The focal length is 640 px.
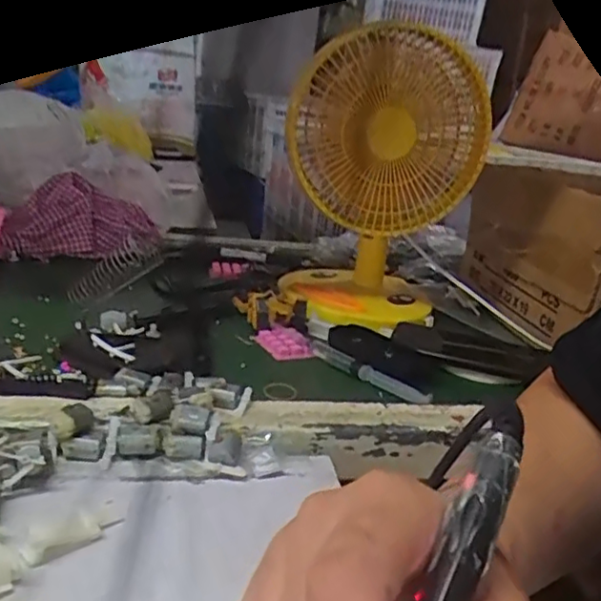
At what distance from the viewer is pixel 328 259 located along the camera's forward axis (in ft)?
3.273

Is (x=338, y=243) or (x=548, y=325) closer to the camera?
(x=548, y=325)

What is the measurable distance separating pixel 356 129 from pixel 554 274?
0.905ft

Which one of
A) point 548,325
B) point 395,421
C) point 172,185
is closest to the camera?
point 395,421

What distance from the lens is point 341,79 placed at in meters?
0.640

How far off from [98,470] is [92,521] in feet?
0.181

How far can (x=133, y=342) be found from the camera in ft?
1.944

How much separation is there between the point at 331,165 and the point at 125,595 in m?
0.464

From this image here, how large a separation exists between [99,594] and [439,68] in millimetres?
589

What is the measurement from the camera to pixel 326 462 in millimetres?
468

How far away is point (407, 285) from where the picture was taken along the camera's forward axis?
852mm

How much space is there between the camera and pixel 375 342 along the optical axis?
66.1 centimetres

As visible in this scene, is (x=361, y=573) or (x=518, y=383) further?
(x=518, y=383)

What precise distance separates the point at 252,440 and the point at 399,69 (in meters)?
0.422

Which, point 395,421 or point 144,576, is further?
point 395,421

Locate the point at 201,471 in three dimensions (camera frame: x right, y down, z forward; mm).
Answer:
(-69, 119, 445)

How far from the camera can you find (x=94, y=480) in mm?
423

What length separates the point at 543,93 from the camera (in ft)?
5.645

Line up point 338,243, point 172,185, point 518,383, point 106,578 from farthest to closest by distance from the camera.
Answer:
point 172,185 → point 338,243 → point 518,383 → point 106,578

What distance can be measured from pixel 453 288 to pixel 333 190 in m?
0.275

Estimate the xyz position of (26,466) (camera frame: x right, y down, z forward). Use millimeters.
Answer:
(-171, 103, 398)

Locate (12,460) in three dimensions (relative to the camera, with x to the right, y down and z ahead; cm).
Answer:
(-17.9, 10.0, 39.8)

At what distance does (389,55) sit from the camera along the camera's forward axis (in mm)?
661
